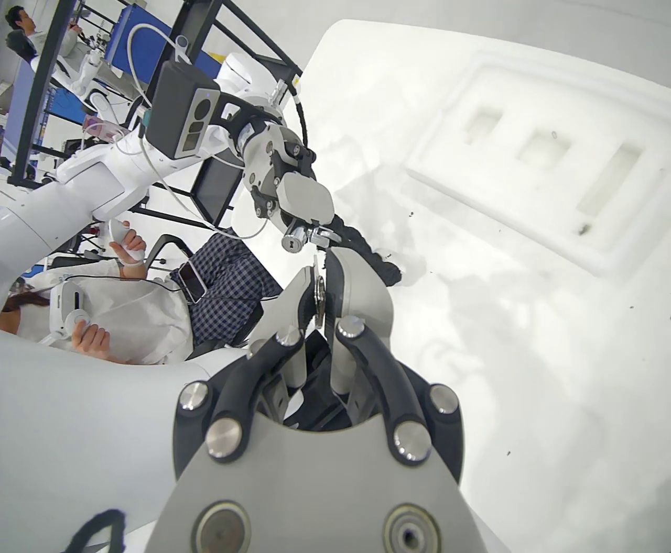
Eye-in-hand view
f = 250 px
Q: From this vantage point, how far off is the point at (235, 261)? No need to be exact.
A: 875 mm
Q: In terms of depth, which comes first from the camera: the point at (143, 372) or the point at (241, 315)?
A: the point at (143, 372)
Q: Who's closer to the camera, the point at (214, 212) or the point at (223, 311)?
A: the point at (223, 311)
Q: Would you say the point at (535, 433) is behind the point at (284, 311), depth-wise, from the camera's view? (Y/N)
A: Y
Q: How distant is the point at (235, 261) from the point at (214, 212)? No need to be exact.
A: 432 mm
